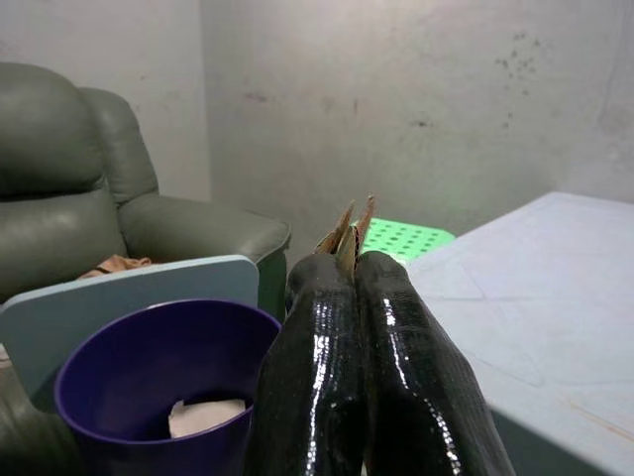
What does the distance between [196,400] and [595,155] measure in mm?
931

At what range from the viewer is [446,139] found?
1.012m

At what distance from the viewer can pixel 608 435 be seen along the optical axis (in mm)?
225

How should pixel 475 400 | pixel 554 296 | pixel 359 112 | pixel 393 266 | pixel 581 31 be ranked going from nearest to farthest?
pixel 475 400
pixel 393 266
pixel 554 296
pixel 581 31
pixel 359 112

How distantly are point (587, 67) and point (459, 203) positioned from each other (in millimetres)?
385

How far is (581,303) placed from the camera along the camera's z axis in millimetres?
372

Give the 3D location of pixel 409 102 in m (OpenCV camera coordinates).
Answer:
(0.232, -0.361, 1.059)

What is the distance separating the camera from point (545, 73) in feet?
2.823

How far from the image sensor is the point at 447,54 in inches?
37.99

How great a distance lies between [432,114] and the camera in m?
1.023

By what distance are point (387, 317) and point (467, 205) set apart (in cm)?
101.5

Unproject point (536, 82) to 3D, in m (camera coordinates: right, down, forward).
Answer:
(0.467, -0.341, 0.871)

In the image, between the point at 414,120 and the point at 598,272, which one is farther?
the point at 414,120

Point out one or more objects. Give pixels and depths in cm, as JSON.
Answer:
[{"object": "crumpled white scrap", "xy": [204, 416], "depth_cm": 67.2}]

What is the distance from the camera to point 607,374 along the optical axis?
0.275 metres

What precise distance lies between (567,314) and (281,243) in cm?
70.9

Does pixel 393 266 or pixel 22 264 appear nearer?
pixel 393 266

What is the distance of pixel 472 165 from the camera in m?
0.982
